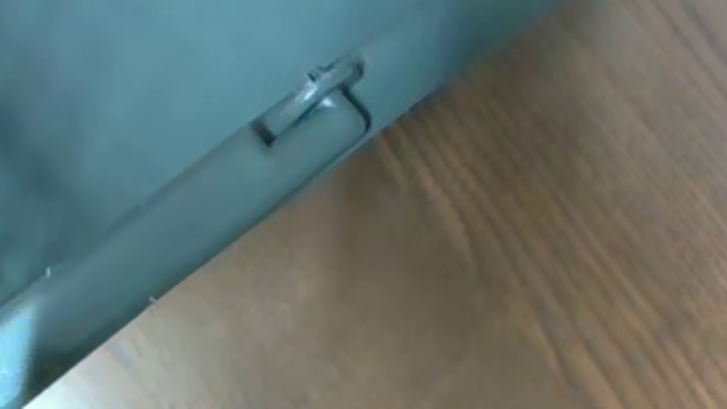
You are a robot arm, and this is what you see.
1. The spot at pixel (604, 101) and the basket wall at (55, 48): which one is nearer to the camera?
basket wall at (55, 48)
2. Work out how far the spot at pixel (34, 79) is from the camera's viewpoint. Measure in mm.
408
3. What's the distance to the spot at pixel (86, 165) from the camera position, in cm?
40.7
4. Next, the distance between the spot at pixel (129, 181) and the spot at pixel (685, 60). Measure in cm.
35.1
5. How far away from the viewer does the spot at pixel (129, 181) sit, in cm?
41.1
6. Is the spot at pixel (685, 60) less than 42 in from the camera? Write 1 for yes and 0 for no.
1
